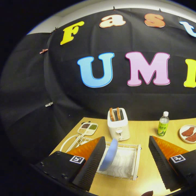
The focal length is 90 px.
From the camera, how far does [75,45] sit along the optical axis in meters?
0.67

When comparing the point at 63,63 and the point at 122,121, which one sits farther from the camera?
the point at 63,63

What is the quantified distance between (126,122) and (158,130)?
0.744 ft

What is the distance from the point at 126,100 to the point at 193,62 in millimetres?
707

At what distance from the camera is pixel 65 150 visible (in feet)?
1.61

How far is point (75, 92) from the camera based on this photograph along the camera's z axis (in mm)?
853

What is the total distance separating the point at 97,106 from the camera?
2.715ft

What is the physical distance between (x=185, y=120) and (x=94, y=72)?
0.90m

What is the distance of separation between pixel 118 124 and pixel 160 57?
0.61 metres

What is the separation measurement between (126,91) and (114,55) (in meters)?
0.33

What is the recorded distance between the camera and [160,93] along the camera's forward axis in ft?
1.86

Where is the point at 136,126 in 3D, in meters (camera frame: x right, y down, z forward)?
(0.282, 0.250, 0.602)

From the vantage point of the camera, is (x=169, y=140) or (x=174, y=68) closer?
(x=169, y=140)

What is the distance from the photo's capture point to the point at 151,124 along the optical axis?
22.07 inches

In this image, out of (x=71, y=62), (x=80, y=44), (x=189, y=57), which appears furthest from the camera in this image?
(x=71, y=62)

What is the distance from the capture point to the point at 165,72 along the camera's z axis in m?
0.49

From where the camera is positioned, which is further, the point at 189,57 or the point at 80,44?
the point at 80,44

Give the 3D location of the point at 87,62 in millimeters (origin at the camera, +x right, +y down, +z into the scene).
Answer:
(-107, -328, 691)

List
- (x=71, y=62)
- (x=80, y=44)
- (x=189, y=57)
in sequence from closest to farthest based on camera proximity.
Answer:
(x=189, y=57) < (x=80, y=44) < (x=71, y=62)

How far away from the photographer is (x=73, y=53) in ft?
2.32

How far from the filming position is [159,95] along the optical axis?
1.888ft

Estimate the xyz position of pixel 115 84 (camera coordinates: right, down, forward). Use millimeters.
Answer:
(132, -123, 678)

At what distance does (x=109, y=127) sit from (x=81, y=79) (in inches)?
20.60
